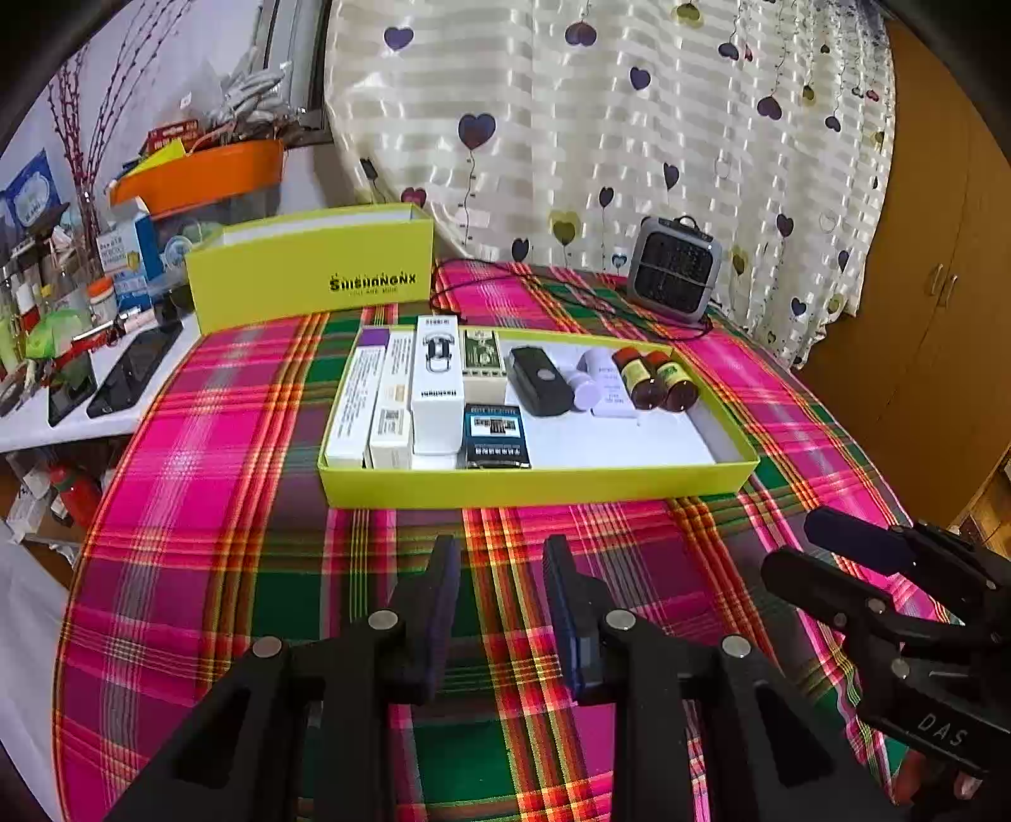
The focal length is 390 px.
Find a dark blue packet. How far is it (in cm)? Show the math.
Position in the image: (496, 435)
Opposite edges: (463, 435), (524, 435)
Span in pixels = 524 - 463 = 61 px
Actual span ~ 3.7 cm
Depth = focal length * actual span / span in pixels = 390 * 3.7 / 61 = 23.7 cm
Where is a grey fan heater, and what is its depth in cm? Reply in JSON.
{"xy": [675, 269], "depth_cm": 44.4}
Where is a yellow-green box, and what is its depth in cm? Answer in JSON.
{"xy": [313, 271], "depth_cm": 33.9}
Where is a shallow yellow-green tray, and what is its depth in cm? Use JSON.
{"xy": [538, 487], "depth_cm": 21.1}
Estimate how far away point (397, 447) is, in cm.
19.7
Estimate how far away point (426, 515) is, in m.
0.210
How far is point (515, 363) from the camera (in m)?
0.295
